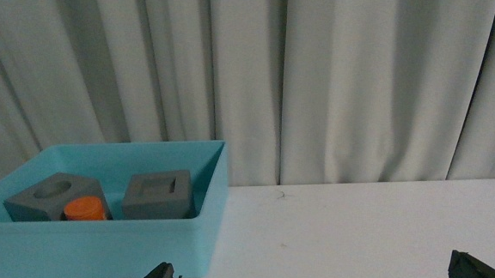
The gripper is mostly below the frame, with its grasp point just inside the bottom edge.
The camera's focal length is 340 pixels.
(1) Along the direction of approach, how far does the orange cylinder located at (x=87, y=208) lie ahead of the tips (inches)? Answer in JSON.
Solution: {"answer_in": 12.2}
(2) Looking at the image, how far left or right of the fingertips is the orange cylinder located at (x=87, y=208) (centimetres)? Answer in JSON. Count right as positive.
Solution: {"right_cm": -25.7}
